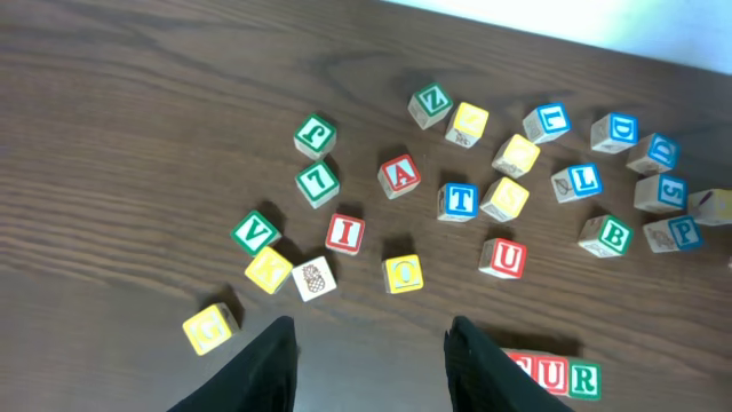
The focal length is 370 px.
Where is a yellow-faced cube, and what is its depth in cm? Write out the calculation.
Position in the image: (268, 270)
Endpoints: (257, 285), (281, 255)
Size in the image = √((281 − 257)² + (285 − 255)²) = 38 px
Actual size ≈ 3.1 cm
Distance = focal length × actual size ÷ size in the image = 370 × 3.1 ÷ 38 = 30.2 cm
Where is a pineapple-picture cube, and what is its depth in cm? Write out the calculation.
Position in the image: (313, 278)
Endpoints: (297, 285), (331, 271)
Size in the image = √((331 − 297)² + (285 − 271)²) = 37 px
Actual size ≈ 3.1 cm
Distance = focal length × actual size ÷ size in the image = 370 × 3.1 ÷ 37 = 31.0 cm
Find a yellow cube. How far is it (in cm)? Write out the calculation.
Position in the image: (403, 269)
Endpoints: (385, 277), (421, 270)
Size in the image = √((421 − 385)² + (277 − 270)²) = 37 px
Actual size ≈ 3.3 cm
Distance = focal length × actual size ÷ size in the image = 370 × 3.3 ÷ 37 = 33.0 cm
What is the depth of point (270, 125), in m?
0.376
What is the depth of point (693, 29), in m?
0.397
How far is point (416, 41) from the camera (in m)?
0.413
